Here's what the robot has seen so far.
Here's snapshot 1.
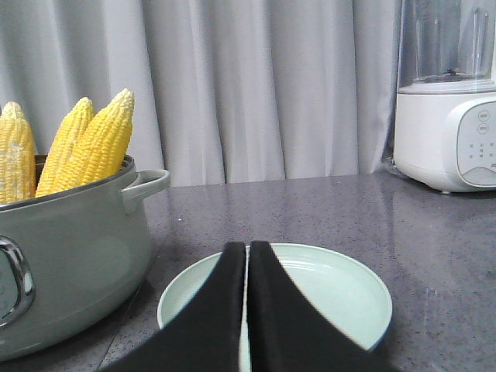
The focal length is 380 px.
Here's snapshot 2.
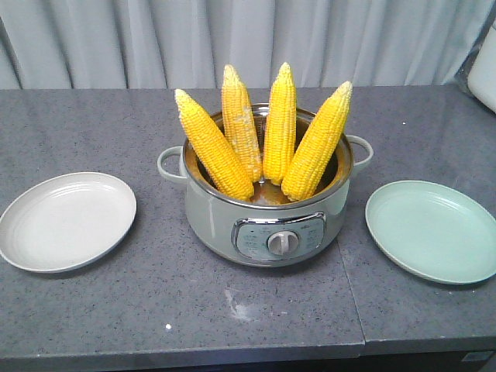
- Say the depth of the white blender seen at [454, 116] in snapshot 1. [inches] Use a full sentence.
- The white blender seen at [454, 116] in snapshot 1 is at a depth of 23.4 inches.
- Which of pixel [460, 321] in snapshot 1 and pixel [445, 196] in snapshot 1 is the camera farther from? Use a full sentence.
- Measured from the camera, the farther of pixel [460, 321] in snapshot 1 and pixel [445, 196] in snapshot 1 is pixel [445, 196] in snapshot 1.
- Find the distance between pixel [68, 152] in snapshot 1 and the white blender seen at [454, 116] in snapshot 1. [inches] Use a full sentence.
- A string stretched from pixel [68, 152] in snapshot 1 to the white blender seen at [454, 116] in snapshot 1 would measure 21.5 inches.
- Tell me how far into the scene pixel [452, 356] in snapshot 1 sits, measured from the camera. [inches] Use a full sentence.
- Seen from the camera, pixel [452, 356] in snapshot 1 lies at a depth of 11.6 inches.
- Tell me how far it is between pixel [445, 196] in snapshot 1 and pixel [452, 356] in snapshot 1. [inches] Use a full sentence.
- The direct distance between pixel [445, 196] in snapshot 1 and pixel [452, 356] in snapshot 1 works out to 15.9 inches.
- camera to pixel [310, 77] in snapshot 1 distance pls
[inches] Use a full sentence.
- The depth at pixel [310, 77] in snapshot 1 is 31.1 inches.
